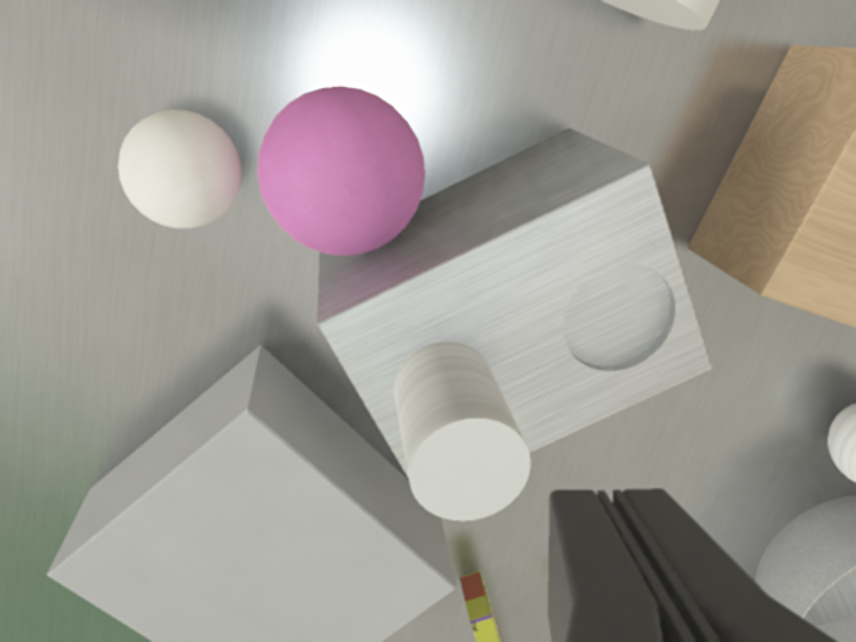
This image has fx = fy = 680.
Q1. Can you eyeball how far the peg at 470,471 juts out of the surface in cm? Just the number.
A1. 5

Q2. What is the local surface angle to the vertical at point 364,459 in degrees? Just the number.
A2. 0

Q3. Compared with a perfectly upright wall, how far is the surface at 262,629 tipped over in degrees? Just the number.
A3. 90

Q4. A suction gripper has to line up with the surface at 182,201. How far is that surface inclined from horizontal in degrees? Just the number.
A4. 21

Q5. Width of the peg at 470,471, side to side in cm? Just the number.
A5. 3

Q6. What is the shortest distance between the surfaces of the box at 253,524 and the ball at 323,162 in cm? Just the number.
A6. 6

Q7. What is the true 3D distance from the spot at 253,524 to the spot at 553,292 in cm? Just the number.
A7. 14

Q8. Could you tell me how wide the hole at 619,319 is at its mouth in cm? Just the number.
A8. 4

